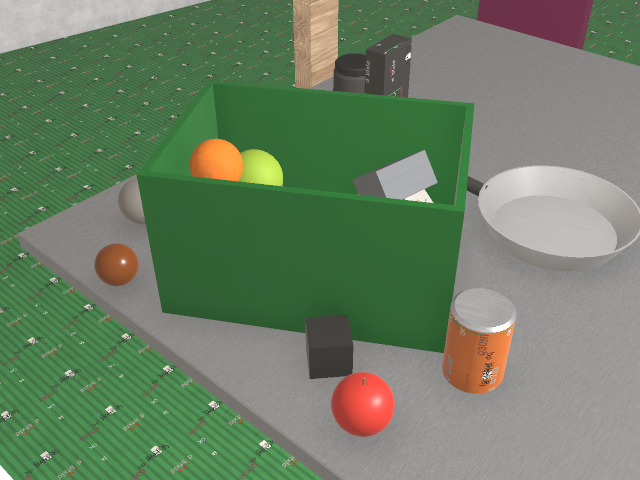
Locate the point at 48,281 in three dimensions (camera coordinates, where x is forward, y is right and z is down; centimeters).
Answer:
(220.6, -81.8, 12.5)

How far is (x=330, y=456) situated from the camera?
0.807 metres

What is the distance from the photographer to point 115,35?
372.4 cm

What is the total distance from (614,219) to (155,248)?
2.291 ft

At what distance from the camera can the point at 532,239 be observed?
1108 mm

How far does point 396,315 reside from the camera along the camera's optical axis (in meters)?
0.907

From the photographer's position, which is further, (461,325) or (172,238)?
(172,238)

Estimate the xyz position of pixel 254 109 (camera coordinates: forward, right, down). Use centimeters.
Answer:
(106.1, -9.5, -18.9)

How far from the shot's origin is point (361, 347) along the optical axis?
0.938 meters

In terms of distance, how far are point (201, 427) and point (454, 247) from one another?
44.65 inches

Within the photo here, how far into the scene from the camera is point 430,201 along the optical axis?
3.496 feet

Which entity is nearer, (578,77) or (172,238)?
(172,238)

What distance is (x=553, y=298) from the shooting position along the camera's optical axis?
100.9cm

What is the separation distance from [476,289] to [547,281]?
22.6 centimetres

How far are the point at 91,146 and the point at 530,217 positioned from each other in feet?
6.913

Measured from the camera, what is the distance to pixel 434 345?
36.38 inches

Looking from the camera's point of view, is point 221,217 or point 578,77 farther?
point 578,77
